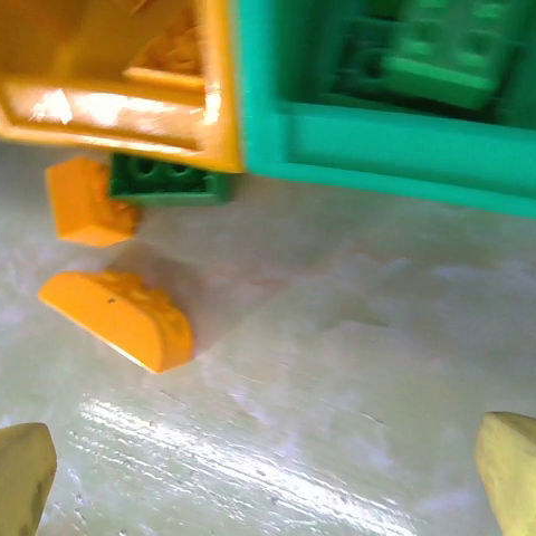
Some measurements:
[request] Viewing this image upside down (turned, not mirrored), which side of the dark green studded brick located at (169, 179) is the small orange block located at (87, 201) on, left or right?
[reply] right
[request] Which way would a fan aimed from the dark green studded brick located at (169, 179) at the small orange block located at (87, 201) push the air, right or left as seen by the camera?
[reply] left
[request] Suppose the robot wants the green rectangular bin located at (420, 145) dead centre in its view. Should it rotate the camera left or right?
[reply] right
